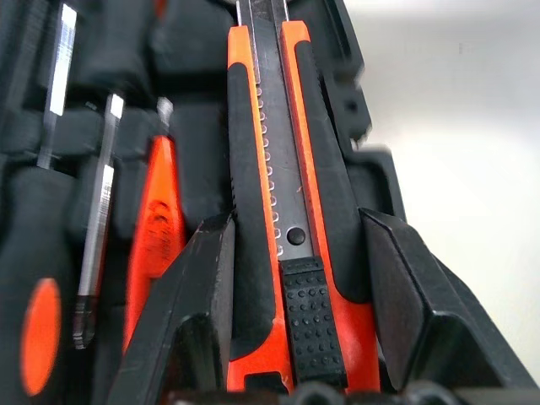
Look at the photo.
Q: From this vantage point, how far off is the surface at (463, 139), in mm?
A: 134 mm from the camera.
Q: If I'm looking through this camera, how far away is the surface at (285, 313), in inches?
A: That's 3.4 in.
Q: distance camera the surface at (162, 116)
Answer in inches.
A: The surface at (162, 116) sits about 4.3 in away.
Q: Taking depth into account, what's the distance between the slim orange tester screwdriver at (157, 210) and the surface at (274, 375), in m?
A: About 0.054 m.
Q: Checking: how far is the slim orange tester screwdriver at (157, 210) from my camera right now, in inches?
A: I'd say 3.7 in.
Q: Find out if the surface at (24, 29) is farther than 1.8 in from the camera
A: Yes
